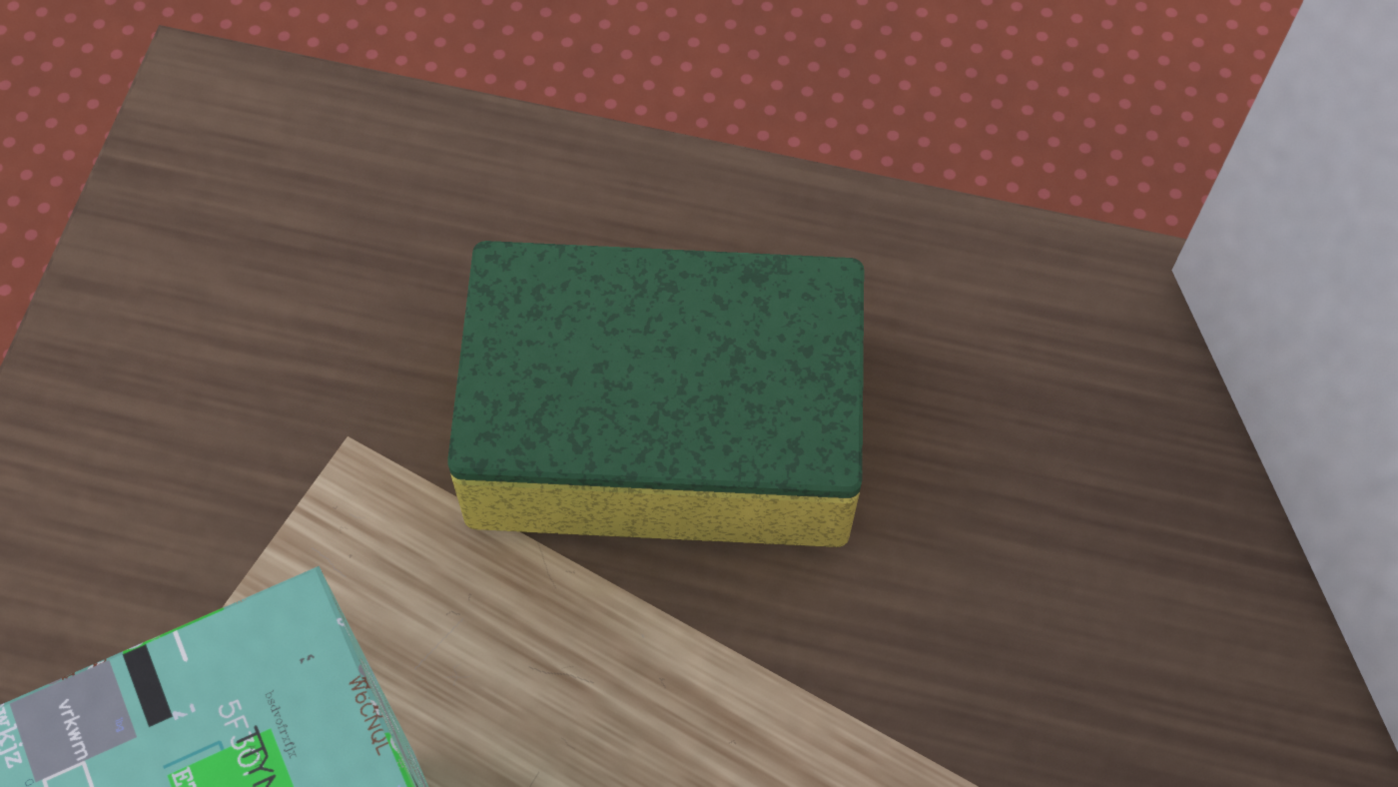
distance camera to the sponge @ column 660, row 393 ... 439 millimetres
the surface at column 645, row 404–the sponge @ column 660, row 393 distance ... 5 millimetres
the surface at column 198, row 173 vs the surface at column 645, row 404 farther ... the surface at column 198, row 173
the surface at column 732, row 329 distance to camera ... 447 millimetres
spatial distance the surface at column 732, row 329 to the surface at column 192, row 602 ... 153 millimetres
